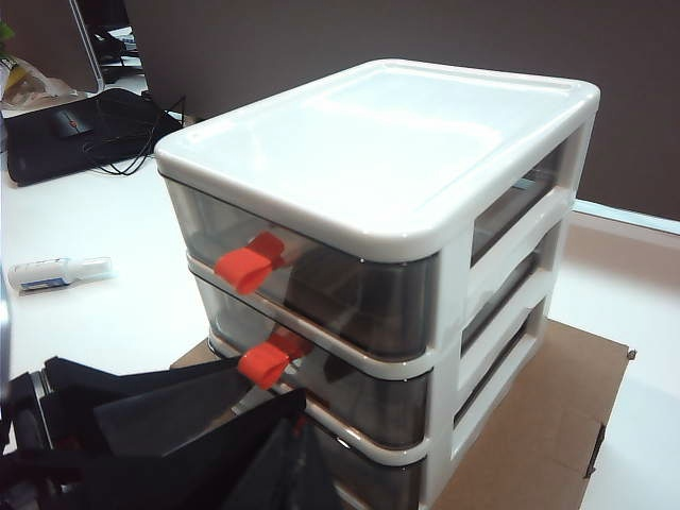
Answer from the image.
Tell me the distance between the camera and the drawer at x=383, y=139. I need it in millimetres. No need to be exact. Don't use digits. one hundred ninety-five millimetres
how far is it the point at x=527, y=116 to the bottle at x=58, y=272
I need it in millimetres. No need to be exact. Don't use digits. five hundred twenty-three millimetres
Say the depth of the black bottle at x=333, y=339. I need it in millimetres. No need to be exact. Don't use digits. no black bottle visible
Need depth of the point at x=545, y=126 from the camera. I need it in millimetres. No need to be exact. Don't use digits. one hundred ninety-three millimetres
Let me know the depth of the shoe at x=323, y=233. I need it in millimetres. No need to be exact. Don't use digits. shoe not found
